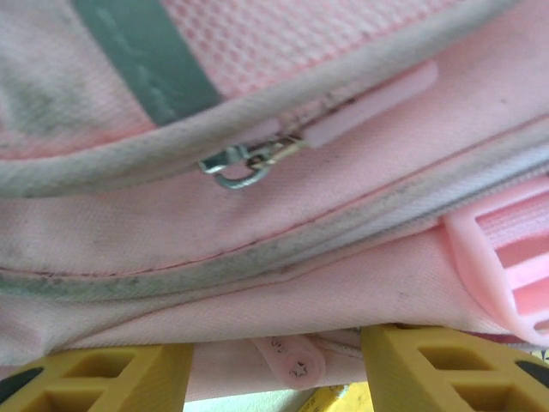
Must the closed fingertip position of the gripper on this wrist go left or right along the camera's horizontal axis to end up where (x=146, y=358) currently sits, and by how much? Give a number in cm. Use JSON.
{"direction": "left", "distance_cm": 2.6}

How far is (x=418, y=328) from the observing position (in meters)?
0.08

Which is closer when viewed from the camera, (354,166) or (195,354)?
(354,166)

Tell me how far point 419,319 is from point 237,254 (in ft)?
0.14

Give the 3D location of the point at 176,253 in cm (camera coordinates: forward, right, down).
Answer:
(6.5, -1.8, 1.0)

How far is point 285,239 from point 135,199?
0.03 metres

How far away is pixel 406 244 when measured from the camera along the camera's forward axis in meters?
0.07

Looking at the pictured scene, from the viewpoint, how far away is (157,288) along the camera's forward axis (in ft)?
0.21

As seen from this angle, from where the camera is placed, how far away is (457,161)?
6.1 cm

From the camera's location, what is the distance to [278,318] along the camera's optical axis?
71 mm

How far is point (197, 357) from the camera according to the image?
0.09m

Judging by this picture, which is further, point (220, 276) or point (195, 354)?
point (195, 354)

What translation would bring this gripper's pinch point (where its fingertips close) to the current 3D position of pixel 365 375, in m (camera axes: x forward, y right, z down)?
(0.001, 0.026, 0.015)

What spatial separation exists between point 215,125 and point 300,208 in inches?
0.90

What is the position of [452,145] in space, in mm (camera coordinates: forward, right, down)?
(61, 33, -11)

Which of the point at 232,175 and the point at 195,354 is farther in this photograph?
the point at 195,354

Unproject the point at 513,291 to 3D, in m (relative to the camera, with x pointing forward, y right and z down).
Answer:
(0.066, 0.049, 0.018)

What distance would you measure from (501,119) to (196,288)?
0.217 ft

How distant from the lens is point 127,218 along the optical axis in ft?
0.20

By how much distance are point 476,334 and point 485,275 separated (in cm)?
1.9

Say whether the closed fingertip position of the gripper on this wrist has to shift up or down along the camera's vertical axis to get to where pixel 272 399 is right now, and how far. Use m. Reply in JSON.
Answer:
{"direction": "down", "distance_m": 0.033}

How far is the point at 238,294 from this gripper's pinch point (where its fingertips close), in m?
0.03

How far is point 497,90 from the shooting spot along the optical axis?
0.196 ft

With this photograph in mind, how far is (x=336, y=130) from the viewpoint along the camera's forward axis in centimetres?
5.6
